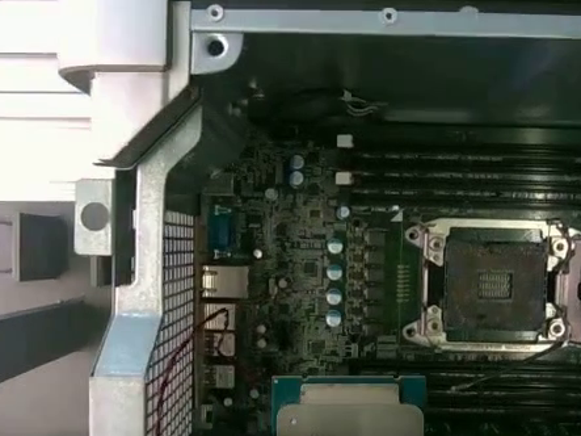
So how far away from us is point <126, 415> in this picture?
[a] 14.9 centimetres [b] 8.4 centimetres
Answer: a
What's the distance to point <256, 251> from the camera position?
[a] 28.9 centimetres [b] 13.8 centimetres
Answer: a
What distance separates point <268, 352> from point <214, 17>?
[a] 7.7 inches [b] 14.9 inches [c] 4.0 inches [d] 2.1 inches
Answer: a
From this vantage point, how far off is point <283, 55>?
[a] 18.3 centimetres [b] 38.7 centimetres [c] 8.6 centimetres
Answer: a
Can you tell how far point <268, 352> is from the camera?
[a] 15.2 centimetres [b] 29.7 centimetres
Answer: b
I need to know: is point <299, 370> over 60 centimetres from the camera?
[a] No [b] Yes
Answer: a
